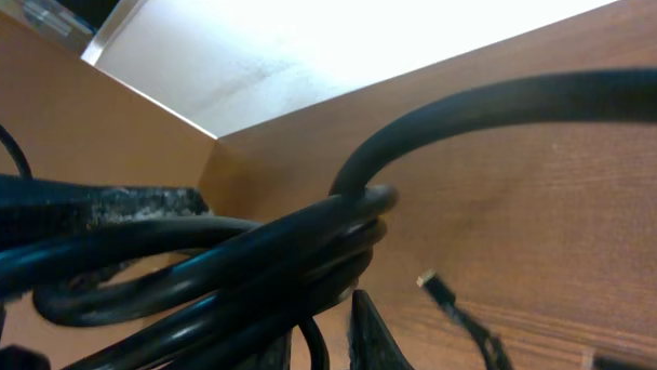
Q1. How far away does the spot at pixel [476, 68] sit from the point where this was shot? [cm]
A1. 52.6 cm

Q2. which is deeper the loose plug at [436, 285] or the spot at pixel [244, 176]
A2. the spot at pixel [244, 176]

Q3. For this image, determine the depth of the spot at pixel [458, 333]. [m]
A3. 0.384 m

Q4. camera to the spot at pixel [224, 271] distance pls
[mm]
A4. 81 mm

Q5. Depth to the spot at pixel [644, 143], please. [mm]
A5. 344 mm

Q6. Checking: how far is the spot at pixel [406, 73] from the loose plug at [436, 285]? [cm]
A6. 37.8 cm

